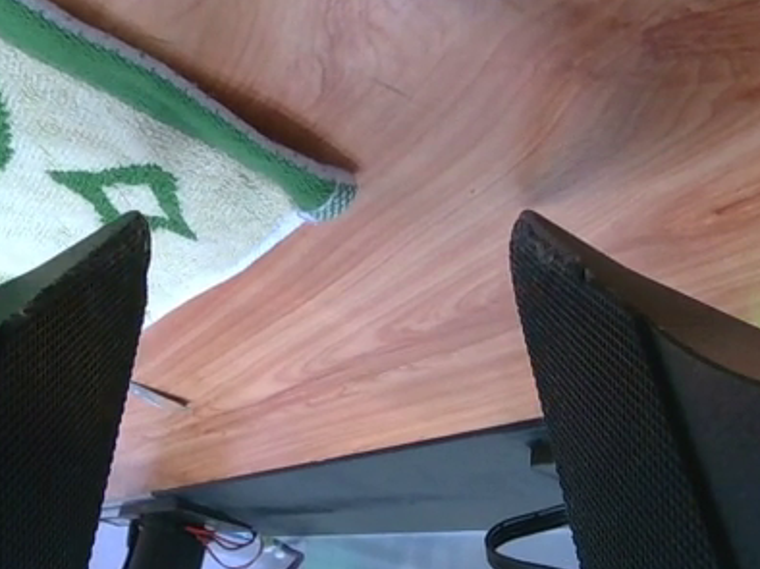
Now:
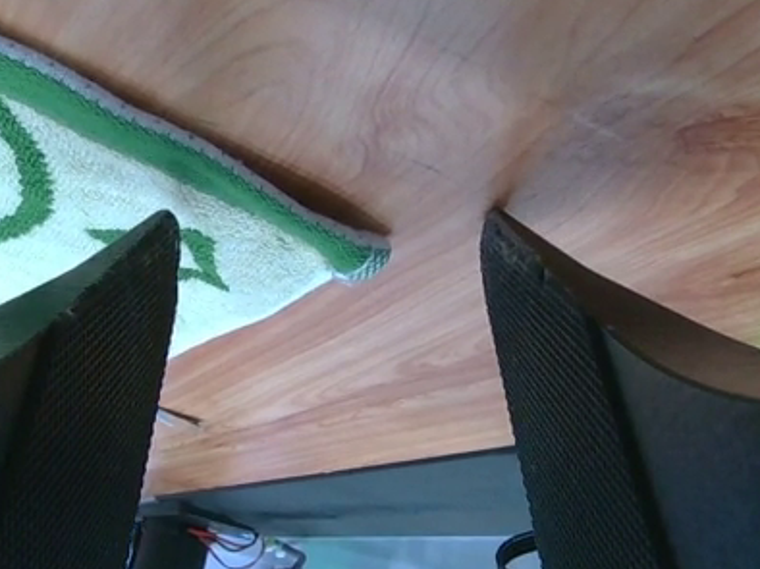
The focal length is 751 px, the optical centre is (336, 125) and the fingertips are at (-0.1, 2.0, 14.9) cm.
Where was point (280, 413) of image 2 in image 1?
[266, 391]
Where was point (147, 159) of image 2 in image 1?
[99, 82]
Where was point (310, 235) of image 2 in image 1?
[271, 168]
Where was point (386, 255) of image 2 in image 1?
[352, 191]
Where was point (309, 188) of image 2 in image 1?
[269, 115]
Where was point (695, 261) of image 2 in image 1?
[675, 194]
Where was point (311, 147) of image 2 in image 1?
[267, 66]
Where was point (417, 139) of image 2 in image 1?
[374, 53]
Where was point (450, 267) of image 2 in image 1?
[421, 209]
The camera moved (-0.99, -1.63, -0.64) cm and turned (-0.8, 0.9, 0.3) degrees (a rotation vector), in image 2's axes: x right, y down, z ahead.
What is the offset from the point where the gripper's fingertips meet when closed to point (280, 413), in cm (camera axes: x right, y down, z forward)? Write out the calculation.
Same point in image 1: (266, 391)
Lens distortion: small
Corrected for the turn = (266, 391) rotated by (0.8, -0.9, -0.3) degrees = (256, 380)
Shift in y = 380 - 413 = -33 px
Pixels from centre = 380 - 125 = 255 px
Depth = (focal length * move down - pixels from centre * move ahead) / shift = (751 * (-1.63) - 255 * (-0.64)) / (-33) = (-1224.13 - (-163.2)) / (-33) = -1060.93 / (-33) = 32.1 cm
Right of the camera = (x - centre x) * depth / focal length = (280 - 336) * 32.1 / 751 = -2.4 cm
Down from the camera = (y - centre y) * depth / focal length = (413 - 125) * 32.1 / 751 = 12.3 cm
From the fingertips = (right, down, depth) - fingertips = (-2.4, 12.3, 32.1) - (-0.1, 2.0, 14.9) = (-2.3, 10.3, 17.2) cm
Is that point where the fingertips would close? no
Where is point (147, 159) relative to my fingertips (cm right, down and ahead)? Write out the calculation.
Same point in image 1: (99, 82)
Lens distortion: small
Corrected for the turn = (99, 82) rotated by (0.8, -0.9, -0.3) degrees = (85, 73)
Shift in y = 73 - 159 = -86 px
Pixels from centre = 73 - 125 = -52 px
Depth = (focal length * move down - pixels from centre * move ahead) / shift = (751 * (-1.63) - (-52) * (-0.64)) / (-86) = (-1224.13 - 33.28) / (-86) = -1257.41 / (-86) = 14.6 cm
Right of the camera = (x - centre x) * depth / focal length = (147 - 336) * 14.6 / 751 = -3.7 cm
Down from the camera = (y - centre y) * depth / focal length = (159 - 125) * 14.6 / 751 = 0.7 cm
From the fingertips = (right, down, depth) - fingertips = (-3.7, 0.7, 14.6) - (-0.1, 2.0, 14.9) = (-3.6, -1.3, -0.3) cm
Is that point where the fingertips would close? maybe
